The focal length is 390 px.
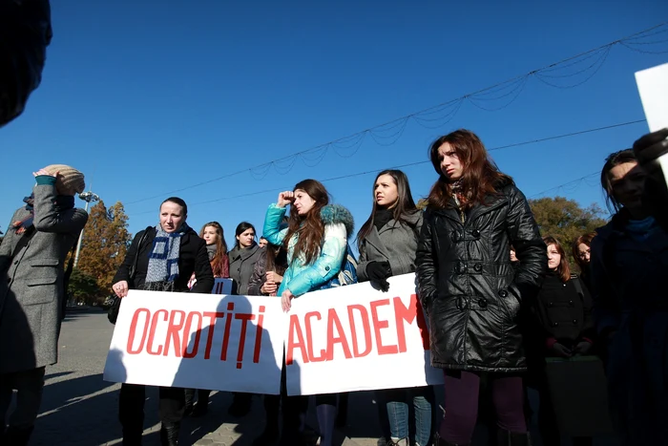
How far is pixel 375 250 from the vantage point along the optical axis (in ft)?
10.1

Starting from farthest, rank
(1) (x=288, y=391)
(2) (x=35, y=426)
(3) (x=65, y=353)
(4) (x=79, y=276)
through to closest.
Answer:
1. (4) (x=79, y=276)
2. (3) (x=65, y=353)
3. (2) (x=35, y=426)
4. (1) (x=288, y=391)

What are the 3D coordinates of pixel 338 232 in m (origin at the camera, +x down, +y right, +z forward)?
(0.07, 0.03, 2.97)

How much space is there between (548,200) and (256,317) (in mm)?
42557

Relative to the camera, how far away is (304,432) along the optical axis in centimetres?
312

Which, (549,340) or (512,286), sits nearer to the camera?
(512,286)

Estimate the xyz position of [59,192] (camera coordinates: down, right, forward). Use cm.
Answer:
(-22, -197, 280)

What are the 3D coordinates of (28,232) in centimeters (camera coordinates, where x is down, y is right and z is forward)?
(7, -213, 271)

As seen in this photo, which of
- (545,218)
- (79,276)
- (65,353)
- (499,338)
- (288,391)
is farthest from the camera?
(545,218)

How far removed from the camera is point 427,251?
238cm

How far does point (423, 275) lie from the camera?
232 centimetres

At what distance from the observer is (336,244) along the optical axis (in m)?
2.91

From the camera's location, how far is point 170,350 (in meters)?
3.14

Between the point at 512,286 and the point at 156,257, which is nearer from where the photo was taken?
the point at 512,286

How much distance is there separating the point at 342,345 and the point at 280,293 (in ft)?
2.28

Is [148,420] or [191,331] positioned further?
[148,420]

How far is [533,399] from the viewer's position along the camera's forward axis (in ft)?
15.6

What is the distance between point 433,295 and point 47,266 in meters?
2.60

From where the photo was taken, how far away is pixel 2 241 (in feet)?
9.04

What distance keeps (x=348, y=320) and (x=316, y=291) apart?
0.33 metres

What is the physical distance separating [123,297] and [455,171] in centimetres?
276

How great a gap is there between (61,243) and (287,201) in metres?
1.72

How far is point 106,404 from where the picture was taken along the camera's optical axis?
4293mm
